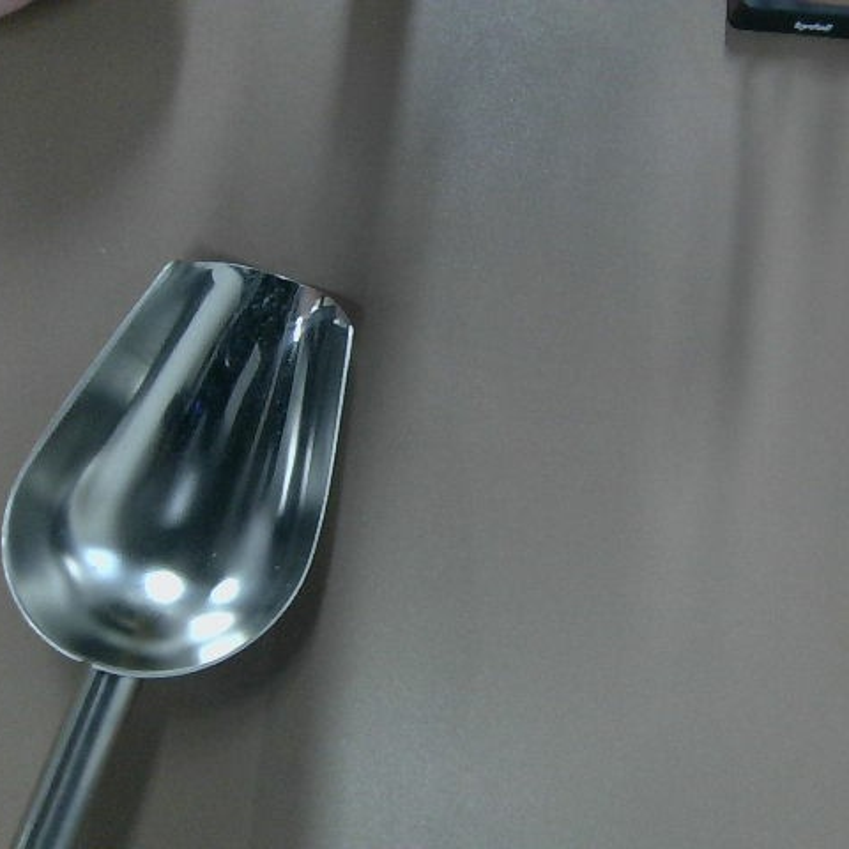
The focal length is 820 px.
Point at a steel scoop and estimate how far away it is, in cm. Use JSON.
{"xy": [177, 480], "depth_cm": 28.5}
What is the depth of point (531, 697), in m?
0.320
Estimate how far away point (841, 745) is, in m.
0.333
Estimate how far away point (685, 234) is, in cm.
33.4
